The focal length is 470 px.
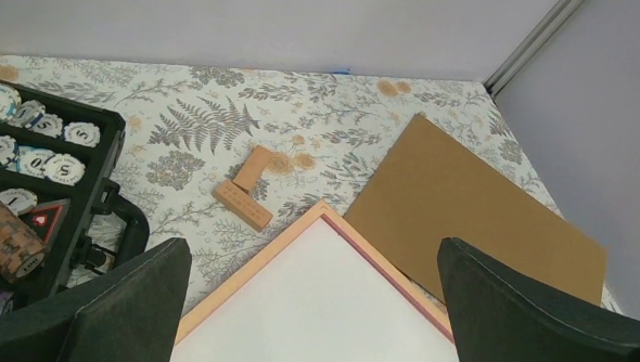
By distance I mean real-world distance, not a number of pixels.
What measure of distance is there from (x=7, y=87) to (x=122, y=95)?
14.0 cm

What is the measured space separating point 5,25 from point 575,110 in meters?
0.895

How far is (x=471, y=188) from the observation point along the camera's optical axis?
75.8cm

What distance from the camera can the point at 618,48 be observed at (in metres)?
0.774

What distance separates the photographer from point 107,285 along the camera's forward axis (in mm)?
99

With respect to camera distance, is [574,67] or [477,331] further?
[574,67]

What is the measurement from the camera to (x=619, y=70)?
0.777 meters

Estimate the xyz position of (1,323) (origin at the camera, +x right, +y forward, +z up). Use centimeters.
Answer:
(-5.3, 7.8, -2.4)

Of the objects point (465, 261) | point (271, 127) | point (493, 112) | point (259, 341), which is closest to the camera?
point (465, 261)

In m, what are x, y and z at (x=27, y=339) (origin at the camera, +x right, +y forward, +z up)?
(-0.042, 0.067, -0.023)

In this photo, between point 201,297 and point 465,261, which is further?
point 201,297

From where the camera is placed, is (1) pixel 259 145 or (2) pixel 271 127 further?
(2) pixel 271 127

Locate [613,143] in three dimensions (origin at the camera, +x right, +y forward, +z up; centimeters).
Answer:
(50.7, 79.5, 6.5)

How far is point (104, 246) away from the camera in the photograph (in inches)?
18.99

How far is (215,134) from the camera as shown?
0.633 metres

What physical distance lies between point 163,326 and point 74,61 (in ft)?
1.977

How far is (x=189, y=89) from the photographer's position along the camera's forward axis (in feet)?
2.168

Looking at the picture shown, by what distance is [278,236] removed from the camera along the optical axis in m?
0.578

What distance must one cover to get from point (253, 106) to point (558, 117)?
586 mm

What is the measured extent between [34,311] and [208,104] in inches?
23.49

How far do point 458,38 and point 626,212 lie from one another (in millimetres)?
418

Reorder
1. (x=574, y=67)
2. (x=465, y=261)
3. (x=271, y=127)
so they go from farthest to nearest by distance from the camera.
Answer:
1. (x=574, y=67)
2. (x=271, y=127)
3. (x=465, y=261)

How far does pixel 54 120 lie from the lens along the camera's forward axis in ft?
1.670
